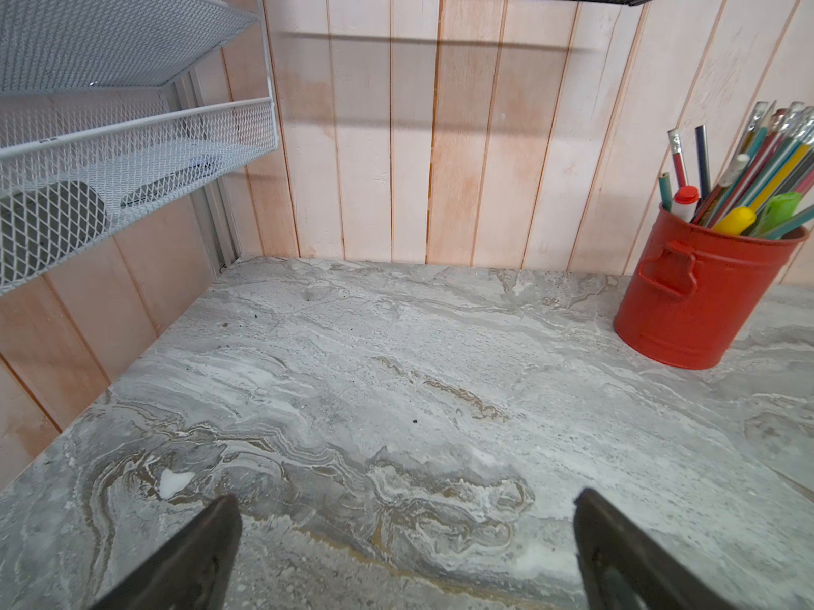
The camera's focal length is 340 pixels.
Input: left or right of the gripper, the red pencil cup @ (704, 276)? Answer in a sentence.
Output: With the gripper as reference, the red pencil cup @ (704, 276) sits to the right.
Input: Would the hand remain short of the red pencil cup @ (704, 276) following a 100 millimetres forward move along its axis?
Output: yes
